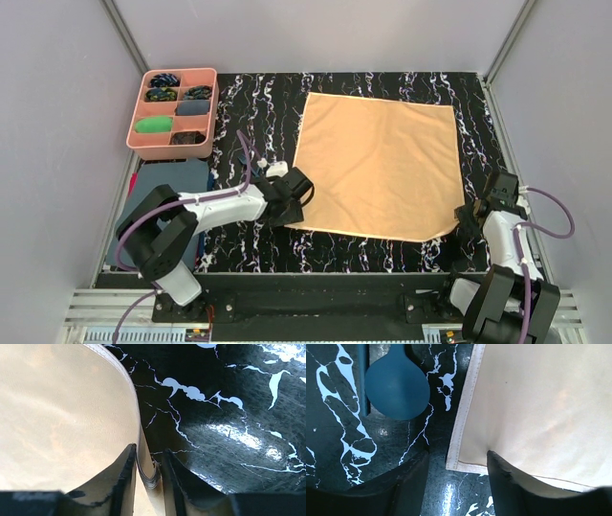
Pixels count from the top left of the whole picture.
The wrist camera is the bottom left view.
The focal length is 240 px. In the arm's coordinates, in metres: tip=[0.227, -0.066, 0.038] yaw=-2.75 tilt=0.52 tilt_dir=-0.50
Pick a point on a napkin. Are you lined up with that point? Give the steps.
Napkin: pixel (34, 402)
Spot straight below the gripper: (160, 432)
Gap right in the image ~ -0.110 m
Gap up in the image ~ 0.012 m
Image right, in the arm's axes = (cos(yaw), sin(yaw)) = (cos(-2.75), sin(-2.75)) = (-0.924, -0.382)
Image up, in the arm's axes = (-sin(yaw), cos(yaw)) = (0.382, -0.924)
Move = gap right * image right + gap up * image up = -0.110 * (-0.924, -0.382) + 0.012 * (0.382, -0.924) = (0.106, 0.031) m
Goal = tip + move = (0.227, -0.066) + (0.106, 0.031) = (0.333, -0.035) m
Distance to move = sqrt(0.106**2 + 0.031**2) = 0.110 m
Lined up (within 0.02 m)? 0.110 >= 0.02, so no
